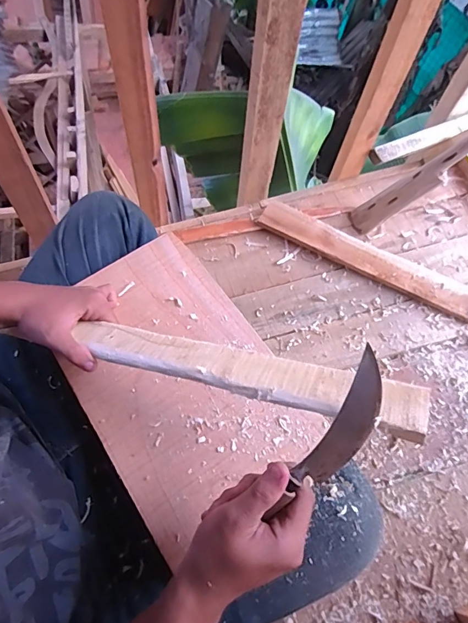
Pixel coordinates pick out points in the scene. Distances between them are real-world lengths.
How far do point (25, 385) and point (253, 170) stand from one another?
1.735ft

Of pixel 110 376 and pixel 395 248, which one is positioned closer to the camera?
pixel 110 376

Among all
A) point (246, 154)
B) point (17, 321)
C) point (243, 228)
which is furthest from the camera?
point (243, 228)

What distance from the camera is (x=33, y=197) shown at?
26.07 inches

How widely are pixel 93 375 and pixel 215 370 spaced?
17.6 centimetres

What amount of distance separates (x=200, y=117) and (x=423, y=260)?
58.2 cm

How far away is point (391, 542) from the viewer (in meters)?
0.61

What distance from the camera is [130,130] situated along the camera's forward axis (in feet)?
1.99

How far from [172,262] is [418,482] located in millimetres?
482

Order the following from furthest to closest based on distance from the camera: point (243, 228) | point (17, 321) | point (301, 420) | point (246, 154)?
1. point (243, 228)
2. point (246, 154)
3. point (301, 420)
4. point (17, 321)

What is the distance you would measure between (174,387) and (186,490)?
0.338 ft

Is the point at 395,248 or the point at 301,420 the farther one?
the point at 395,248

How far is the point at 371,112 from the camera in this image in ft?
2.43

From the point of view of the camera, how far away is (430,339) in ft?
2.43

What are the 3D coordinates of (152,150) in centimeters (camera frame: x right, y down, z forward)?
(-13.2, -25.5, 64.8)

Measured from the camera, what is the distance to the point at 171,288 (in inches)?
19.63

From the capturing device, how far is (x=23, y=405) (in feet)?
1.57

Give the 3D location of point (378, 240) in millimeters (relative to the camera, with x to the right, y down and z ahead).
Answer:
(270, -136, 823)

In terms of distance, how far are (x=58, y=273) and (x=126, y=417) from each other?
0.688ft

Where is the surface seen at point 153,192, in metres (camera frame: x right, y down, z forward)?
(-0.146, -0.212, 0.725)

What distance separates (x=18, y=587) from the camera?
32.8cm

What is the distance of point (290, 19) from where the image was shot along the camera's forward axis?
54.0 cm
